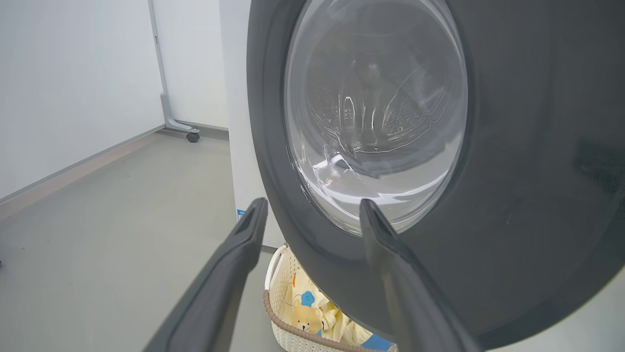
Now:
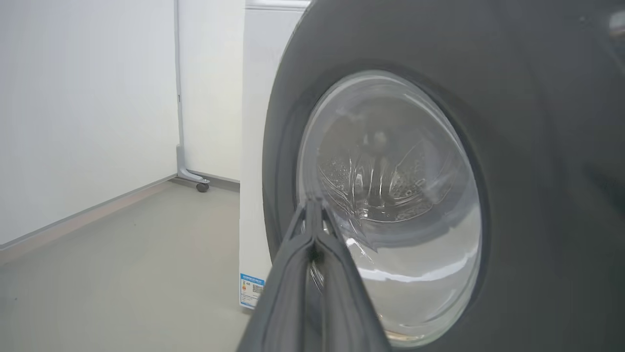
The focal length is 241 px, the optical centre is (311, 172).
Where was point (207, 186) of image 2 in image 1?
[197, 135]
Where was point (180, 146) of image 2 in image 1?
[165, 95]
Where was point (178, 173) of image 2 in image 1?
[166, 123]
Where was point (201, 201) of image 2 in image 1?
[193, 151]
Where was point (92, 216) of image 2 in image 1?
[84, 169]
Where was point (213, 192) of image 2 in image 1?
[204, 142]
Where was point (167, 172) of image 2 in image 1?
[154, 123]
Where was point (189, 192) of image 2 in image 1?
[180, 143]
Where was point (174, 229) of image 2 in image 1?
[169, 177]
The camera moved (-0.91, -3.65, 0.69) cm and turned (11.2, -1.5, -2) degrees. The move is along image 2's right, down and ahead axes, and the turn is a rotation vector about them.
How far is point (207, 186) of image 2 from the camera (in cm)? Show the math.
Match in image 1: (197, 135)
Lens distortion: small
Without the rotation = (197, 135) rotated by (-11.2, 1.5, 2) degrees = (206, 179)
Disparity in y = 179 − 186 = -7 px, too small to triangulate
Estimated depth ≈ 130.3 cm
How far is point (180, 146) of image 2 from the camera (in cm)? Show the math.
Match in image 1: (165, 95)
Lens distortion: small
Without the rotation = (165, 95) rotated by (-11.2, 1.5, 2) degrees = (181, 141)
Disparity in y = 141 − 146 = -5 px, too small to triangulate
Estimated depth ≈ 128.9 cm
